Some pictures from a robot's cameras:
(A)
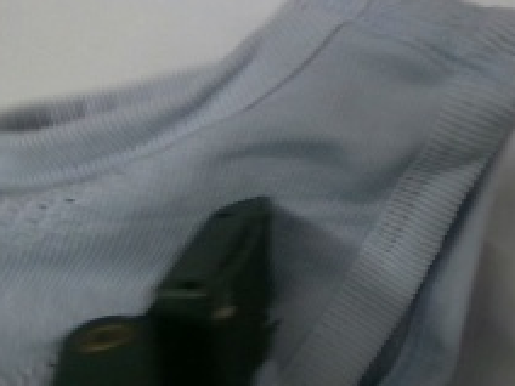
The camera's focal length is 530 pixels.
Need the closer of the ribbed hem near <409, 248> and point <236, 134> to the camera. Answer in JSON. {"value": "ribbed hem near <409, 248>"}
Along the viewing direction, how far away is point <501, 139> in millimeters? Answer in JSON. {"value_mm": 105}
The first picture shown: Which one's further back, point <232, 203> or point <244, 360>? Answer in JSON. {"value": "point <232, 203>"}
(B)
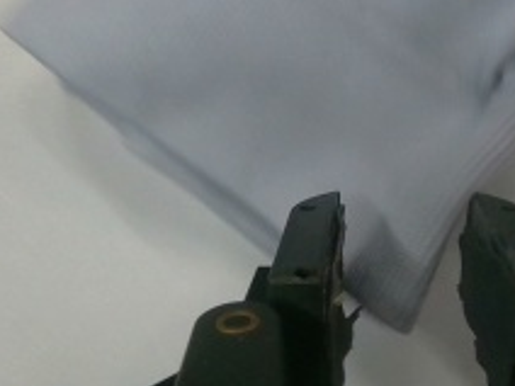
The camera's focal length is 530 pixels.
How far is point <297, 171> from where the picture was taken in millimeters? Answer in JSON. {"value_mm": 153}
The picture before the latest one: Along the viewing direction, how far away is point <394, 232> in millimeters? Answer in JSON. {"value_mm": 105}
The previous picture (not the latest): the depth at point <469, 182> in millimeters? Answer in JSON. {"value_mm": 103}
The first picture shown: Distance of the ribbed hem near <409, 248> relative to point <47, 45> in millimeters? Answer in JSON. {"value_mm": 138}
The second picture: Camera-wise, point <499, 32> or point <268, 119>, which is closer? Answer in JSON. {"value": "point <499, 32>"}
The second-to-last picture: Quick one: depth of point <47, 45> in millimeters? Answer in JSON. {"value_mm": 183}
